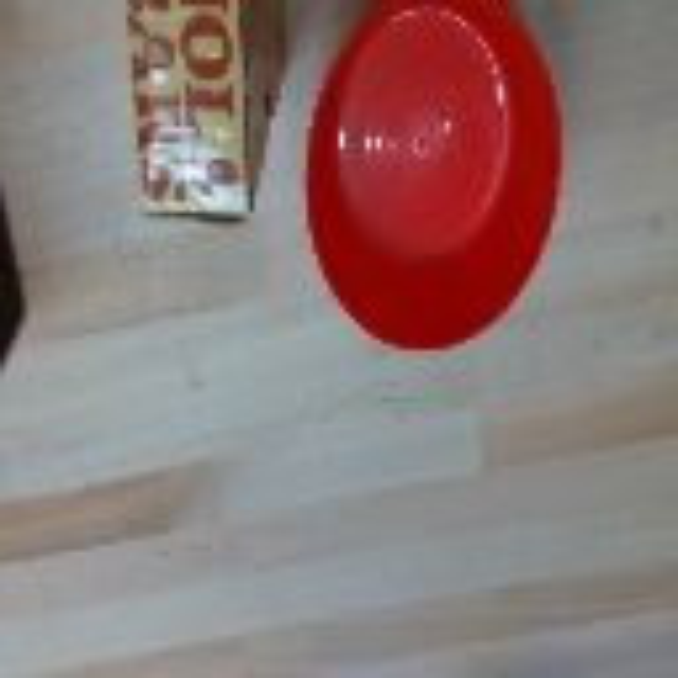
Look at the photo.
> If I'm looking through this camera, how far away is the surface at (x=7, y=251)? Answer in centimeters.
Approx. 32.1 cm.
